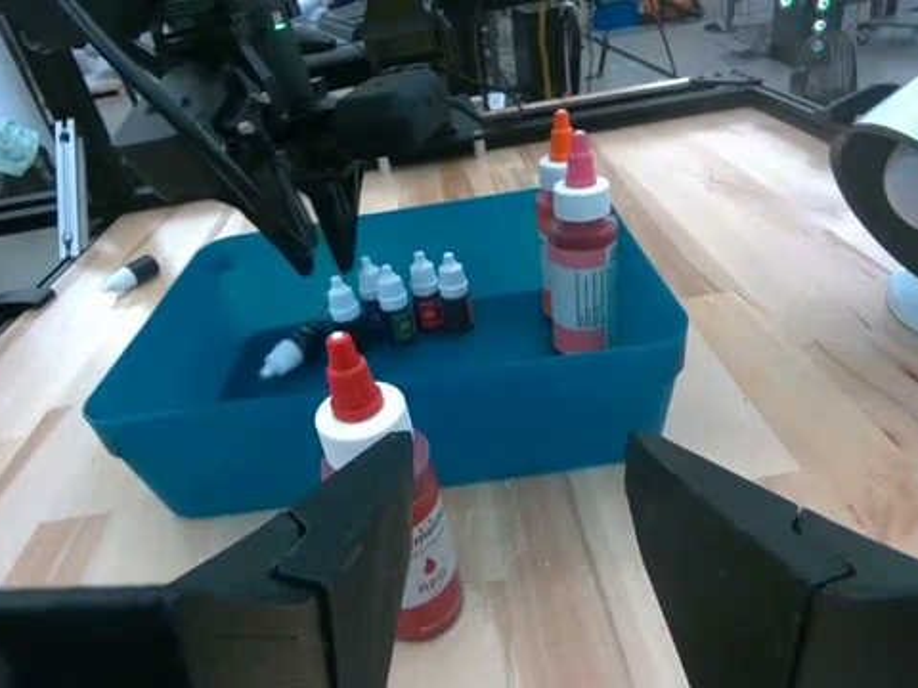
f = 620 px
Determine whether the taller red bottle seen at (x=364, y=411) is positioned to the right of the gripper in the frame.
No.
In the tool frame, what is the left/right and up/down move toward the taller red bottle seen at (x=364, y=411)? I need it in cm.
You'd move 3.8 centimetres to the left and 2.3 centimetres down.
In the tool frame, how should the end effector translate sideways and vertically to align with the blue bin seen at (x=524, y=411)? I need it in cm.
The sideways and vertical offset from the gripper's axis to the blue bin seen at (x=524, y=411) is 1.5 centimetres to the right and 5.8 centimetres down.
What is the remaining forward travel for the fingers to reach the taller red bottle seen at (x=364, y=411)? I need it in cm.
The taller red bottle seen at (x=364, y=411): 6.3 centimetres.
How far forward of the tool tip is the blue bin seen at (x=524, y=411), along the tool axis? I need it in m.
Something like 0.132 metres.
